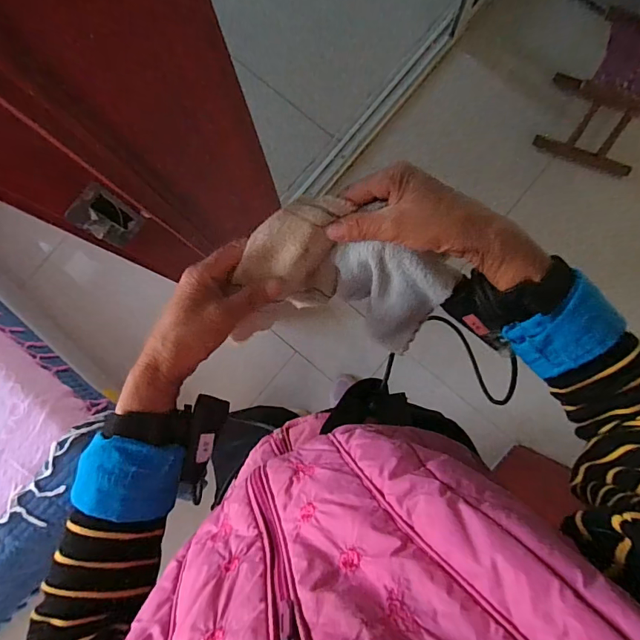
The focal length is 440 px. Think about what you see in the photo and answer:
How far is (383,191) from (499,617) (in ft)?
0.889

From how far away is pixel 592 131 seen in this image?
4.308ft

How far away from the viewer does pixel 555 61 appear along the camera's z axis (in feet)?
4.325

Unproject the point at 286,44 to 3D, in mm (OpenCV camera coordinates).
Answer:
(-107, -901, 1441)

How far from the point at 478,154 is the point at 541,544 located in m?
1.560

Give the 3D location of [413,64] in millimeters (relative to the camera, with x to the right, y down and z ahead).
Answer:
(297, -808, 1388)

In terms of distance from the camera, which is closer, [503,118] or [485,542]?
[485,542]

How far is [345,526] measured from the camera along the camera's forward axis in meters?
0.233

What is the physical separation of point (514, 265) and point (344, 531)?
0.714ft

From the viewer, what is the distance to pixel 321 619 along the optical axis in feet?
0.620

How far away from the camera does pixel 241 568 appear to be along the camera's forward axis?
0.244 metres

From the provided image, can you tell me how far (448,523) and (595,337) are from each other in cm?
19.6

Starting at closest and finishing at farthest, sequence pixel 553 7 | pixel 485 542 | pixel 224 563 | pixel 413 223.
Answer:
pixel 485 542, pixel 224 563, pixel 413 223, pixel 553 7

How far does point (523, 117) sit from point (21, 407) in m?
1.599

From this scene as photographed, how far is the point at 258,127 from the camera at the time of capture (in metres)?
1.485

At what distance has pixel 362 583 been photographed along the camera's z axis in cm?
20.7

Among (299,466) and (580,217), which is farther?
(580,217)

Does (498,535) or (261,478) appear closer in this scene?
(498,535)

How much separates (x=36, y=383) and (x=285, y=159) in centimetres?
96.6

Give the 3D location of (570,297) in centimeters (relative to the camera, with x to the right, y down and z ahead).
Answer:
(17.8, -1.6, 31.2)

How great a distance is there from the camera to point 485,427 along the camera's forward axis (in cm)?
134.6

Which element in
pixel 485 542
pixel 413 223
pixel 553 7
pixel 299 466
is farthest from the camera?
pixel 553 7

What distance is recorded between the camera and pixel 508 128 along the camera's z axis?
4.757ft
